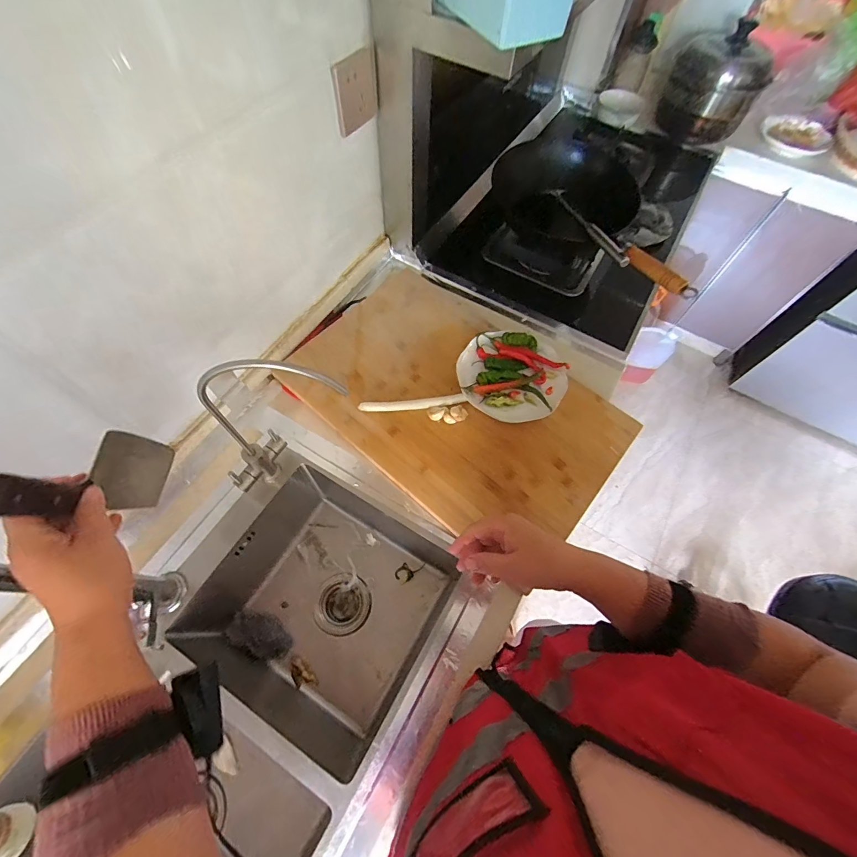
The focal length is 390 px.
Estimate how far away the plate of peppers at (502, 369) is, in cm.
74.7
